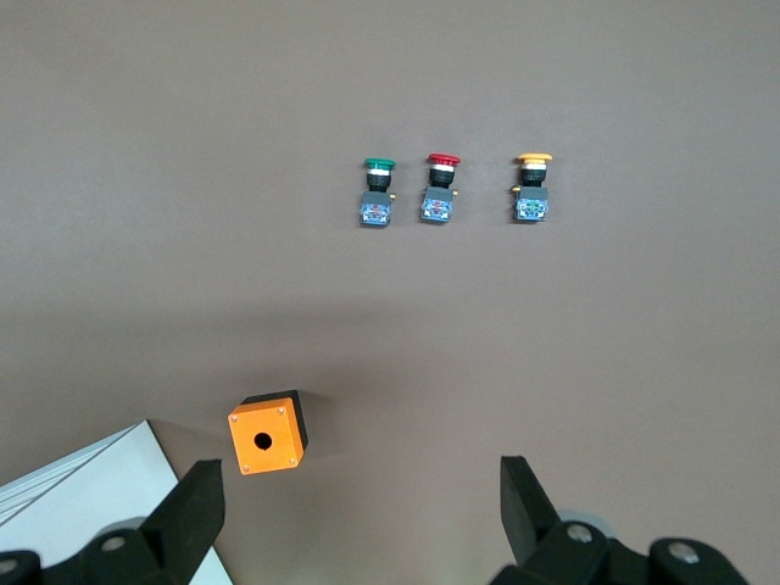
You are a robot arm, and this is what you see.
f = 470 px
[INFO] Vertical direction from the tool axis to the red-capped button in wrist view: up
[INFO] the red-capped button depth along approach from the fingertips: 16.1 in
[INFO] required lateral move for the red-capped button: right
